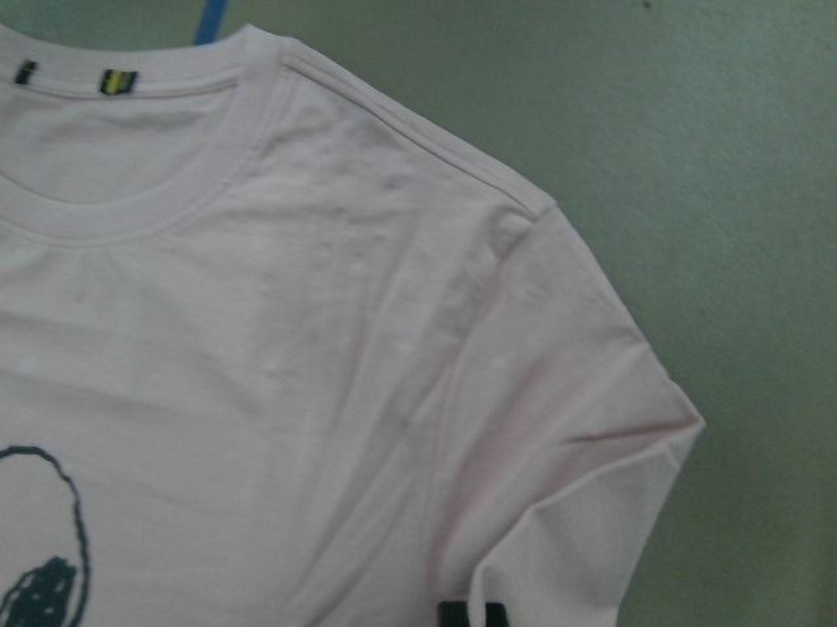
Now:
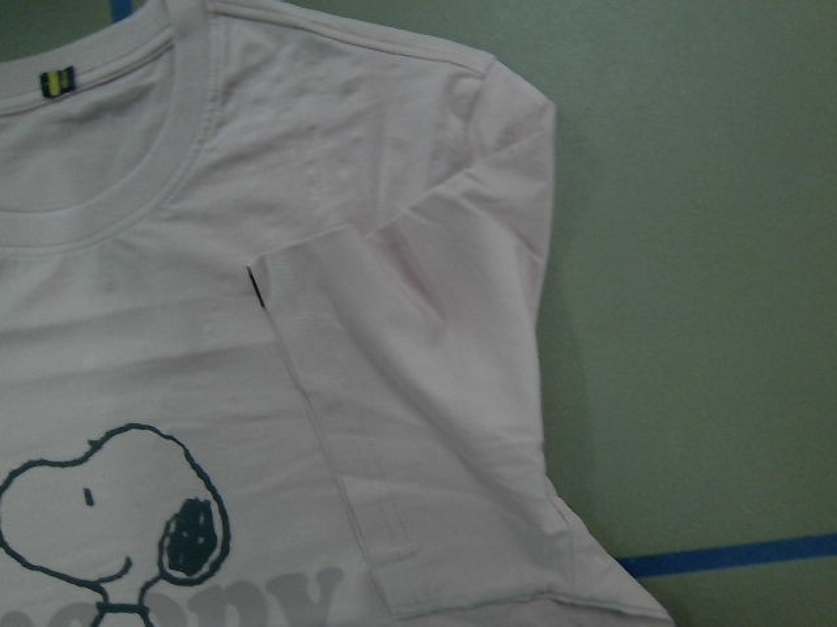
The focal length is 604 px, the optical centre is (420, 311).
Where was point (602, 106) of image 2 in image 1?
[657, 294]
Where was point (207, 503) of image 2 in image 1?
[73, 571]
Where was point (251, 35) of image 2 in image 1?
[317, 99]
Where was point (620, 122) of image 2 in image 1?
[673, 319]
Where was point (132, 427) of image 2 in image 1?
[36, 452]
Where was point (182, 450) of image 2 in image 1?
[73, 499]
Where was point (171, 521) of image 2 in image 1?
[29, 575]
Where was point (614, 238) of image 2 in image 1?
[623, 446]
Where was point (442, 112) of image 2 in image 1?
[480, 241]
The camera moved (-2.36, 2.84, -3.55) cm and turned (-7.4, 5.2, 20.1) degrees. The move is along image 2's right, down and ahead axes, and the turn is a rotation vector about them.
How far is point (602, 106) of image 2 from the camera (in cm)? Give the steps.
In image 1: (657, 294)
Lens distortion: small
Corrected for the turn = (657, 294) rotated by (7.4, -5.2, -20.1) degrees = (567, 148)
Shift in y = 148 - 106 = 42 px
Pixels from centre = 148 - 311 = -163 px
Depth = (focal length · move down - pixels from centre · move ahead) / shift = (604 · 2.84 - (-163) · (-3.55)) / 42 = (1715.36 - 578.65) / 42 = 1136.71 / 42 = 27.1 cm
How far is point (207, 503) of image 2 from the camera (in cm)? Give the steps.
In image 1: (73, 571)
Lens distortion: small
Corrected for the turn = (73, 571) rotated by (7.4, -5.2, -20.1) degrees = (119, 604)
Shift in y = 604 - 503 = 101 px
Pixels from centre = 604 - 311 = 293 px
Depth = (focal length · move down - pixels from centre · move ahead) / shift = (604 · 2.84 - 293 · (-3.55)) / 101 = (1715.36 - (-1040.15)) / 101 = 2755.51 / 101 = 27.3 cm
